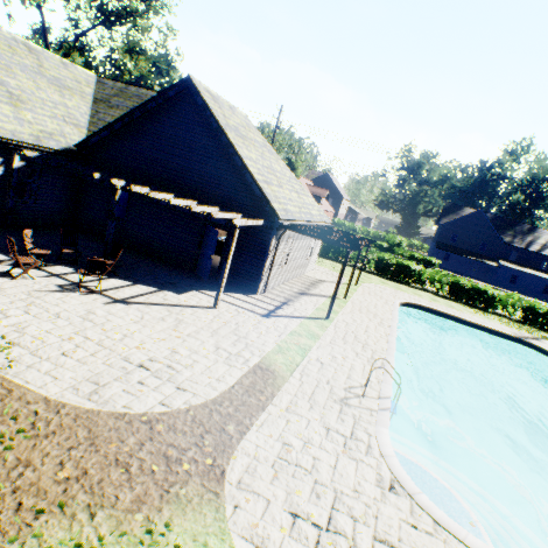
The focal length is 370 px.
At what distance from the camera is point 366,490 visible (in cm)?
641

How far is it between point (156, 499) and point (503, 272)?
6353 cm

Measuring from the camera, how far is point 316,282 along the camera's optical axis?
21.9 meters

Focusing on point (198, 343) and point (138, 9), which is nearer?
point (198, 343)

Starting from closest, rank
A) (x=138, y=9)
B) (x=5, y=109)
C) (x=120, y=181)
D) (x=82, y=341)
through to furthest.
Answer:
(x=82, y=341)
(x=120, y=181)
(x=5, y=109)
(x=138, y=9)

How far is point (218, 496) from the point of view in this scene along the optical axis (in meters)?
5.61

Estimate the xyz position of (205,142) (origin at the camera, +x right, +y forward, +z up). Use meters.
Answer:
(-2.81, 16.09, 5.54)

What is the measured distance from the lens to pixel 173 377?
839 centimetres

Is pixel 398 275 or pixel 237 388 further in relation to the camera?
pixel 398 275

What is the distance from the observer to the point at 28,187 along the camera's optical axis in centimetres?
1676

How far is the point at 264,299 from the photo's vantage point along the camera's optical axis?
15869 millimetres

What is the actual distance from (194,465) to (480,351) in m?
22.8

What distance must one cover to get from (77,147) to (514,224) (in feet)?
224

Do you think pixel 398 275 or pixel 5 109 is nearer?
pixel 5 109

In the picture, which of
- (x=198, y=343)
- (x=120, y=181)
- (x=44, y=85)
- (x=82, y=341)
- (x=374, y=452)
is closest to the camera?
(x=374, y=452)

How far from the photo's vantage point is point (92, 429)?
6342 millimetres

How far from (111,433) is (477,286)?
1201 inches

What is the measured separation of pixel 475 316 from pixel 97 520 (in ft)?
86.7

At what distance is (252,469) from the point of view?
20.6ft

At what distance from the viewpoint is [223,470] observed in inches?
241

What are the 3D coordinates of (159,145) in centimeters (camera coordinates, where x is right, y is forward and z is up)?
(-494, 1685, 564)

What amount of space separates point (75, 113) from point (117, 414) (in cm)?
1763

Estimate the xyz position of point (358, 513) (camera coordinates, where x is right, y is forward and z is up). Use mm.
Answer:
(1371, 5865, -3837)
